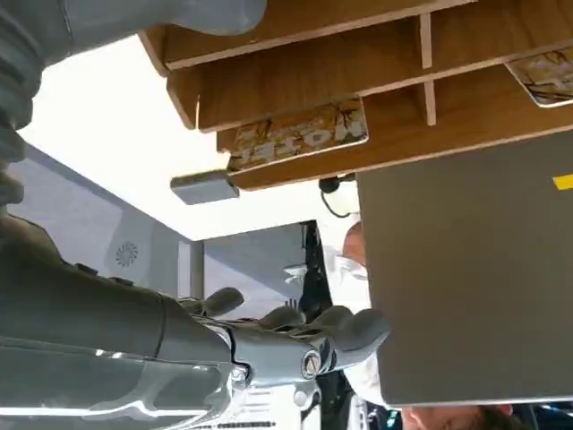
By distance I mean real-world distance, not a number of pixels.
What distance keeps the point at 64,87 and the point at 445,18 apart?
28.7 cm

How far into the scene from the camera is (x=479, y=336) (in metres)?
0.238

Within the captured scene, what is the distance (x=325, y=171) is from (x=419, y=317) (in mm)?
135

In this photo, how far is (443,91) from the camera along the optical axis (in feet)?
0.600

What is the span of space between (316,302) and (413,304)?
5.999 feet

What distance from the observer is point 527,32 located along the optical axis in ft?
0.493

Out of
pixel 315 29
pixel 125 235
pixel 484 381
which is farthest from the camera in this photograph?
pixel 125 235

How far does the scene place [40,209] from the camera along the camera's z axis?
221.5cm

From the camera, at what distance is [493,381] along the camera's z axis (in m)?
0.221

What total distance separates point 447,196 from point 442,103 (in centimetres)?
13.7

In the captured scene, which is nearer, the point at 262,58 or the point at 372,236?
the point at 262,58

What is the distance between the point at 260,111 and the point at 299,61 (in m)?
0.034

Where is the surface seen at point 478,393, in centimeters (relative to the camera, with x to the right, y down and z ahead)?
(11.0, 10.3, 22.0)

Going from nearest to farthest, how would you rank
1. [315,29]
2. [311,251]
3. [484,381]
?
[315,29] → [484,381] → [311,251]

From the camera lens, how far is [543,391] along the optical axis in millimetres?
212

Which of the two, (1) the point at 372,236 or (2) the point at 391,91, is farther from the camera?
(1) the point at 372,236

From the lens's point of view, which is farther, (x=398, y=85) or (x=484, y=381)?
(x=484, y=381)

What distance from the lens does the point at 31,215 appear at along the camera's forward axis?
89.33 inches

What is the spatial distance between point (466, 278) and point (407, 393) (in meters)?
0.086

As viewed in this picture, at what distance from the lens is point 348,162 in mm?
178

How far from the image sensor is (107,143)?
15.12 inches

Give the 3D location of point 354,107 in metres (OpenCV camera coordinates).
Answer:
(0.027, -0.043, 0.156)

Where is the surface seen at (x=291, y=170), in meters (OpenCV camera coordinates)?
(0.002, -0.021, 0.185)
